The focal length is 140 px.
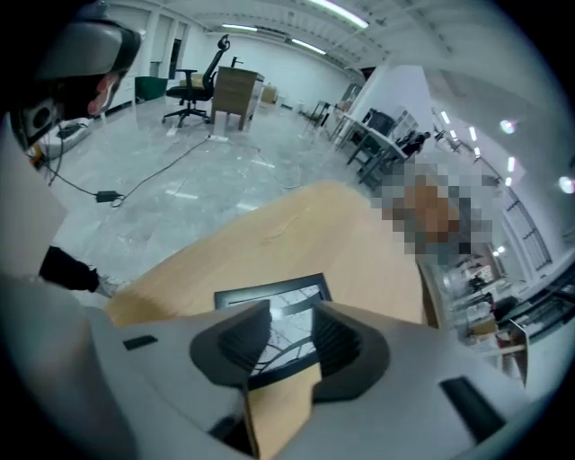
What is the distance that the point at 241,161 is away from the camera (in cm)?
110.5

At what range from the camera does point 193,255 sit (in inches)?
6.46

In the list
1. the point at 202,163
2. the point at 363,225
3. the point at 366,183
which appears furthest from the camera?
the point at 366,183

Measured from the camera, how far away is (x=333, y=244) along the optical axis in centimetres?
26.8

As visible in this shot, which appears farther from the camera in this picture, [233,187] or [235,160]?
[235,160]

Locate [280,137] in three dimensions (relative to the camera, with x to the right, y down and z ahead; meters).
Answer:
(-0.143, -1.423, 1.791)

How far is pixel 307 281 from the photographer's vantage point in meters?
0.197

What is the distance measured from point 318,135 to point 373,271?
364.3 cm

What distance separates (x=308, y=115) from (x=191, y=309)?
6494mm

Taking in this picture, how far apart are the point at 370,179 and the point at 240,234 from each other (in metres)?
2.534

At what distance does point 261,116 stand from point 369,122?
7.701 ft

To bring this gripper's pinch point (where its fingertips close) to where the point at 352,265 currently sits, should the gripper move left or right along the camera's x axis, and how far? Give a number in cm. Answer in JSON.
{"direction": "right", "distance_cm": 13.3}

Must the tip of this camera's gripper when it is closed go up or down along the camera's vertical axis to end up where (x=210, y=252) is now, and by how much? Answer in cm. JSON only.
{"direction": "up", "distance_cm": 2.4}

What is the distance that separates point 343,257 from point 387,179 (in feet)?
7.863

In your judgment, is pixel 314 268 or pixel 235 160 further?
pixel 235 160

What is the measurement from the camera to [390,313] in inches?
8.69

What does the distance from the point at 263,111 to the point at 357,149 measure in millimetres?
2295

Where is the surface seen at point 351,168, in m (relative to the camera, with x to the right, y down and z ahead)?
(1.172, -1.215, 2.303)

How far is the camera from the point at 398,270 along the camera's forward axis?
312 millimetres

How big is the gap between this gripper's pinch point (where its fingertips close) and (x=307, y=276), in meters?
0.104

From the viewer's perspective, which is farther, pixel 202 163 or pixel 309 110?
pixel 309 110

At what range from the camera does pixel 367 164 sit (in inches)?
87.50

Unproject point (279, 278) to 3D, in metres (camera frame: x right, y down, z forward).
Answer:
(-0.015, 0.067, 0.191)

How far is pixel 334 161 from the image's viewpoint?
2119mm

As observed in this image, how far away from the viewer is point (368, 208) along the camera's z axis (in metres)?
0.441

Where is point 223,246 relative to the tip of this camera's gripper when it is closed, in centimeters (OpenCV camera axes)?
(-9.3, -3.1, 8.1)

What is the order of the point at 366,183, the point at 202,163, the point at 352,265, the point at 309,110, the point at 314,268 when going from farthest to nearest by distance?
1. the point at 309,110
2. the point at 366,183
3. the point at 202,163
4. the point at 352,265
5. the point at 314,268
